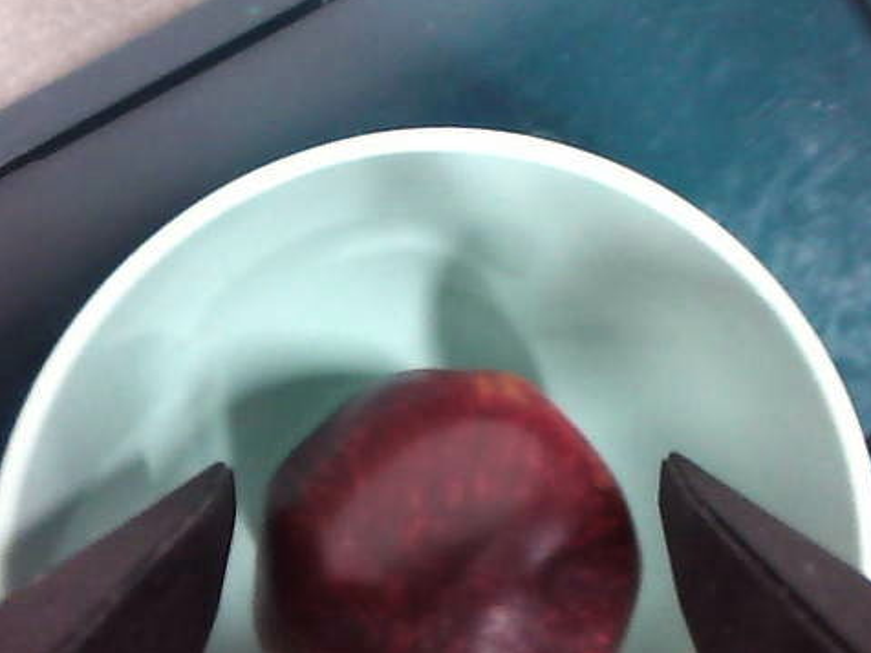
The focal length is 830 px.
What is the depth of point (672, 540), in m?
0.116
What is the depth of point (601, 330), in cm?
16.3
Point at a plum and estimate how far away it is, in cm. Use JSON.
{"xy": [454, 566], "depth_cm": 10.6}
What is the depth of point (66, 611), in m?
0.082
